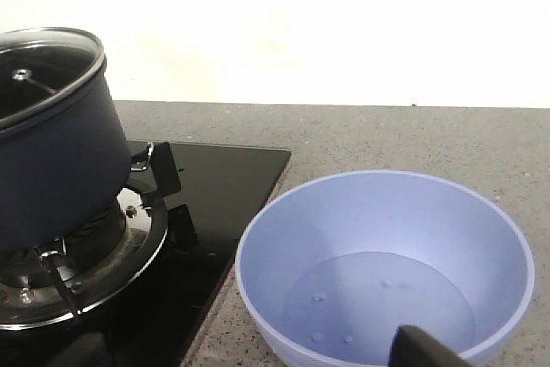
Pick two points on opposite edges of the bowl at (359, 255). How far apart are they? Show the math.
Real size ≈ 14.2 cm
Edges: (257, 325), (517, 228)
Size in pixels = √((517 − 257)² + (325 − 228)²) = 278 px
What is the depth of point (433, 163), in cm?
43.5
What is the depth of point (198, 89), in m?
0.60
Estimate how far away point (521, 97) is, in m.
0.48
